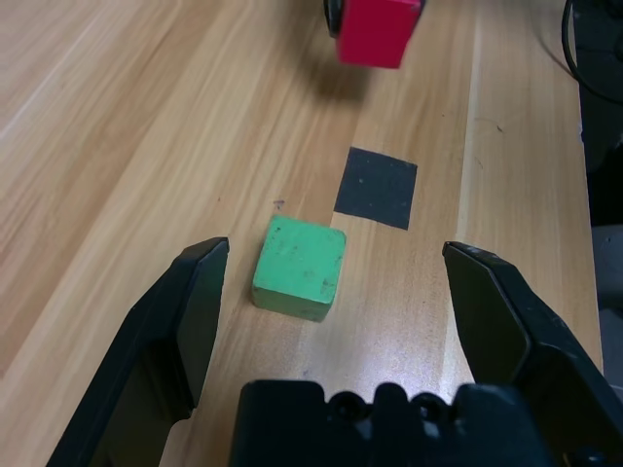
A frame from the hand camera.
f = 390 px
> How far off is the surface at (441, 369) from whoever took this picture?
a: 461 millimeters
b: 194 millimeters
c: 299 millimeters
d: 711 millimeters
b
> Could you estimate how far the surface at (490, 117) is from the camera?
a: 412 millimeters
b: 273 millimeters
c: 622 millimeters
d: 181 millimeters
b
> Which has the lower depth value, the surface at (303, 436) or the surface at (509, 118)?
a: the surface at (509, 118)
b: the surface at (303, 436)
b
